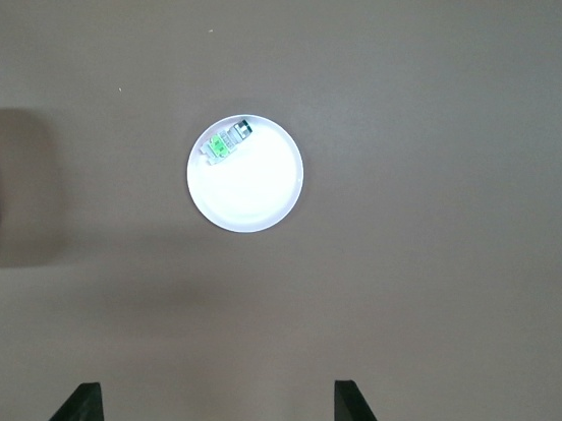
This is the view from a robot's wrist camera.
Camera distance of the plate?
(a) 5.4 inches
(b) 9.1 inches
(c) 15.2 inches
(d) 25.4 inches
(d) 25.4 inches
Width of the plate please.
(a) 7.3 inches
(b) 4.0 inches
(a) 7.3 inches
